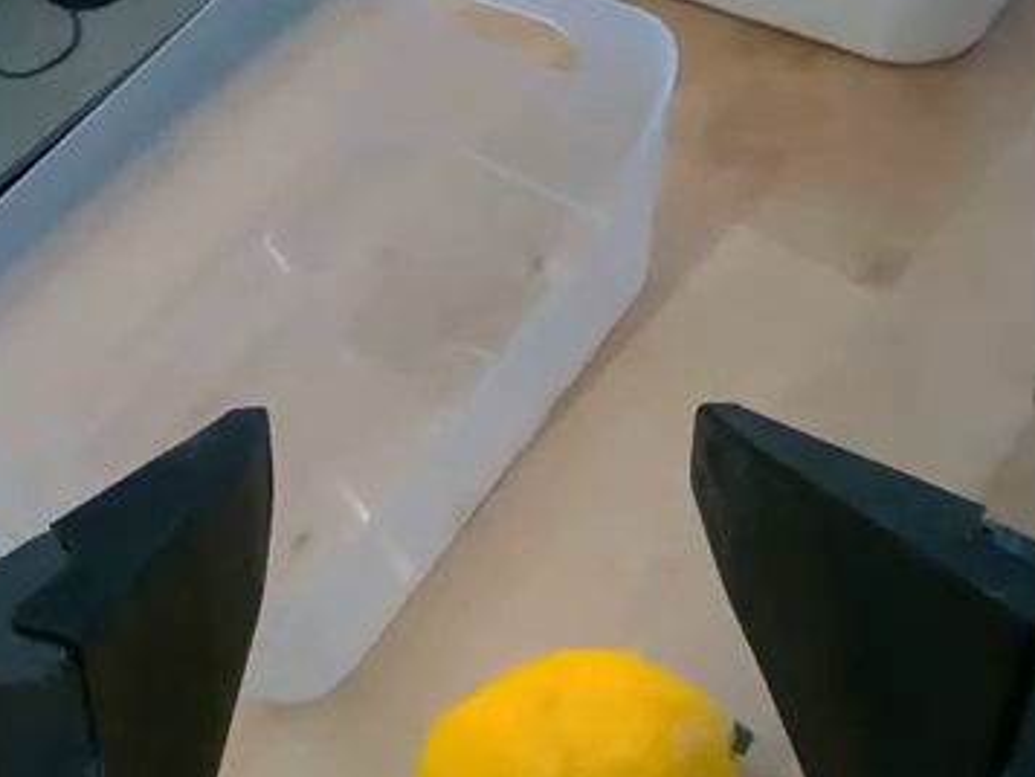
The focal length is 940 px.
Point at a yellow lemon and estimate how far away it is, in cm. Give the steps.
Pixel: (584, 737)
Edge pixels: (436, 727), (737, 727)
Apparent size = 737 − 436 = 301 px
Actual size ≈ 6.0 cm
Depth = focal length × actual size ÷ apparent size = 940 × 6.0 ÷ 301 = 18.7 cm
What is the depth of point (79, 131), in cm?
26.4
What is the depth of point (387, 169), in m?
0.337
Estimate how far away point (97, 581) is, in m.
0.066
